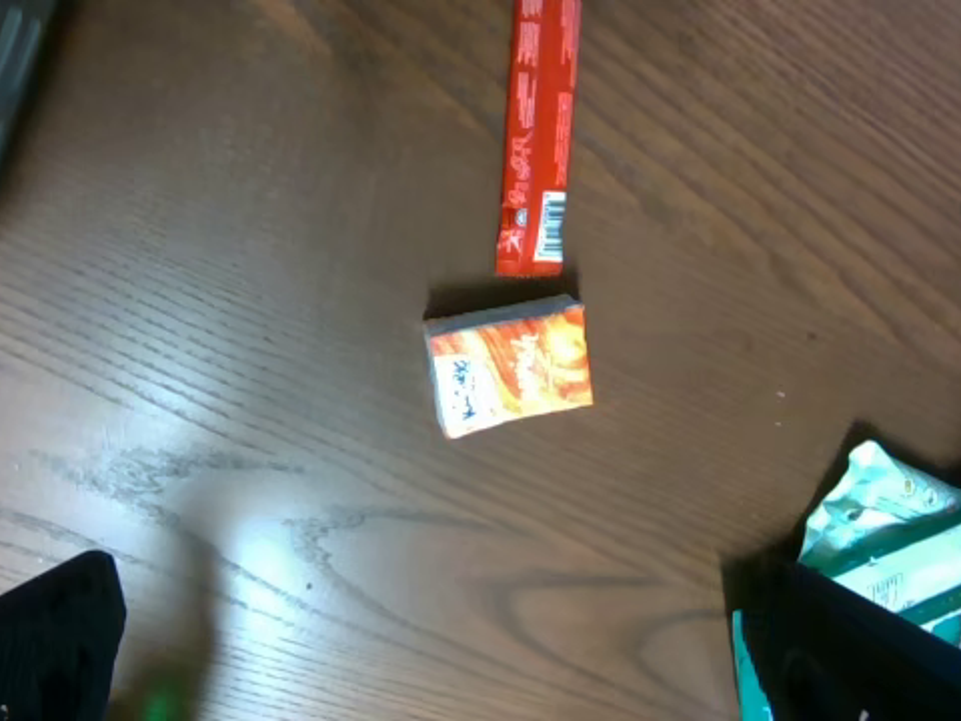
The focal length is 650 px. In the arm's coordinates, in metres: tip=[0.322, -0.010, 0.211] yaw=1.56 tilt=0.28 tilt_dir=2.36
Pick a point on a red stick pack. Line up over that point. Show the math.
Red stick pack: at (527, 233)
Going straight down, the gripper lands at: (331, 314)
Offset right in the image ≈ 0.090 m
Offset up in the image ≈ 0.038 m
Image right, in the arm's axes = (cos(yaw), sin(yaw)) = (cos(1.56), sin(1.56)) = (0.011, 1.000)
Image up, in the arm's axes = (-sin(yaw), cos(yaw)) = (-1.000, 0.011)
Move = offset right × image right + offset up × image up = 0.090 × (0.011, 1.000) + 0.038 × (-1.000, 0.011) = (-0.037, 0.090) m
Goal = tip + move = (0.322, -0.010) + (-0.037, 0.090) = (0.285, 0.080) m
Distance to move = √((-0.037)² + 0.090²) = 0.097 m
Lined up before the move (within 0.02 m)? 0.097 ≥ 0.02, so no
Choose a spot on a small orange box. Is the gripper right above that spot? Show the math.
Small orange box: at (509, 351)
Going straight down, the gripper lands at: (331, 314)
Offset right in the image ≈ 0.077 m
Offset up in the image ≈ -0.013 m
Image right, in the arm's axes = (cos(yaw), sin(yaw)) = (cos(1.56), sin(1.56)) = (0.011, 1.000)
Image up, in the arm's axes = (-sin(yaw), cos(yaw)) = (-1.000, 0.011)
Move = offset right × image right + offset up × image up = 0.077 × (0.011, 1.000) + (-0.013) × (-1.000, 0.011) = (0.014, 0.077) m
Goal = tip + move = (0.322, -0.010) + (0.014, 0.077) = (0.336, 0.067) m
Distance to move = √(0.014² + 0.077²) = 0.078 m
Lined up (within 0.02 m)? 0.078 ≥ 0.02, so no
